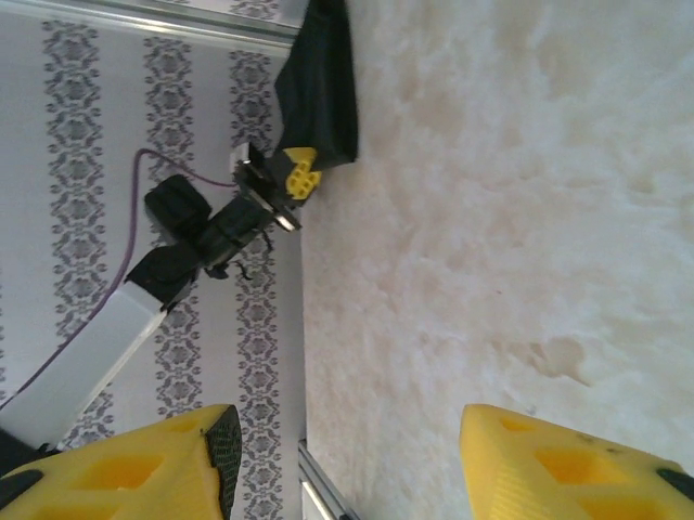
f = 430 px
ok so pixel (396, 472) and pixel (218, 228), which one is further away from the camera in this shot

pixel (218, 228)

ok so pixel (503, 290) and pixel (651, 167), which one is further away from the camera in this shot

pixel (503, 290)

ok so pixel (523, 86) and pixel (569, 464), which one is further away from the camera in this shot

pixel (523, 86)

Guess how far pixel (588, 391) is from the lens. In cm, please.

24.1cm

